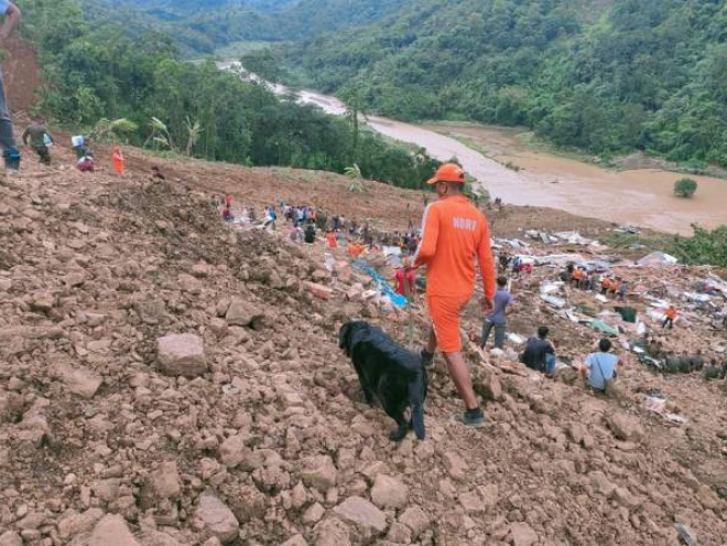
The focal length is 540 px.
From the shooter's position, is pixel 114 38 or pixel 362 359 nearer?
pixel 362 359

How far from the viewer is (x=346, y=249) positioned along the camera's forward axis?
9654 mm

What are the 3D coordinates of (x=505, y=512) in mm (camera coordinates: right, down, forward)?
(676, 1140, 2569)

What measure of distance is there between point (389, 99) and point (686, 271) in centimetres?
4483

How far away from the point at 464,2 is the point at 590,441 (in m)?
81.6

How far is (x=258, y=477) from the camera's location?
7.08 ft

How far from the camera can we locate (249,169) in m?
19.2

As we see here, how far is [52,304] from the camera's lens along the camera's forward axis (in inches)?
104

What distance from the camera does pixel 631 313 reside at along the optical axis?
9.02m

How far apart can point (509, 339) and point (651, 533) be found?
12.9 ft

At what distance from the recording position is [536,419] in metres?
3.37

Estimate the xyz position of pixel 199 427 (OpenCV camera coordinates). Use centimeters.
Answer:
(-68, 64, 227)

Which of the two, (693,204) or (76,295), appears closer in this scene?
(76,295)

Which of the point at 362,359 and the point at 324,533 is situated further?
the point at 362,359

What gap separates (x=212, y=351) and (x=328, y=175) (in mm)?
18824

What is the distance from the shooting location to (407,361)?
258 centimetres

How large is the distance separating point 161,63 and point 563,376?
25.2 meters

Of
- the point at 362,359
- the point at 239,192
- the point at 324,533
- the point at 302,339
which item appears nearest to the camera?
the point at 324,533

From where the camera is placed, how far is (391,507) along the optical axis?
7.52 feet

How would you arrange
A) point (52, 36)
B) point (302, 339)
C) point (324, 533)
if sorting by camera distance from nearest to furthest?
1. point (324, 533)
2. point (302, 339)
3. point (52, 36)

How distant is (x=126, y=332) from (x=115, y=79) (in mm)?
24568

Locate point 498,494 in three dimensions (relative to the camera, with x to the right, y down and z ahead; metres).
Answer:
(0.66, 1.08, 2.63)

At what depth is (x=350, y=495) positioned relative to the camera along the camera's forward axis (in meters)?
2.29
